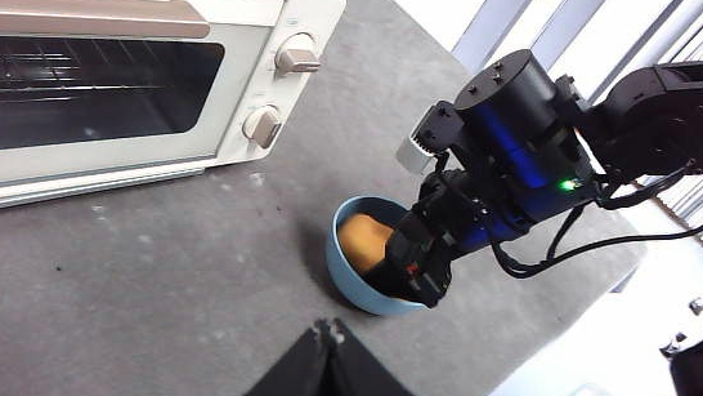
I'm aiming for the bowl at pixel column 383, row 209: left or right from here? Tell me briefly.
Right, that's it.

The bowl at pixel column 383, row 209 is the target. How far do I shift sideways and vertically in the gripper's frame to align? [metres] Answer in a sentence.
Go 0.05 m to the right and 0.12 m down.

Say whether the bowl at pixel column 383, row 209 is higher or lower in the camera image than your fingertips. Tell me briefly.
In the camera image, the bowl at pixel column 383, row 209 appears higher than the fingertips.

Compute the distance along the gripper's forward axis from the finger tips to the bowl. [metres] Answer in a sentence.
That'd be 0.43 m.

